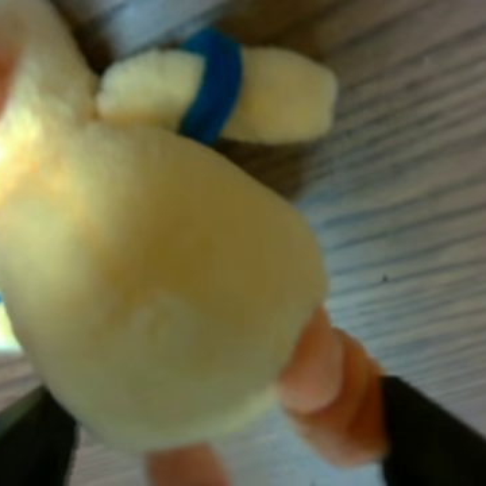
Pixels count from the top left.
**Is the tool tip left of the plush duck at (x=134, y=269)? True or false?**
false

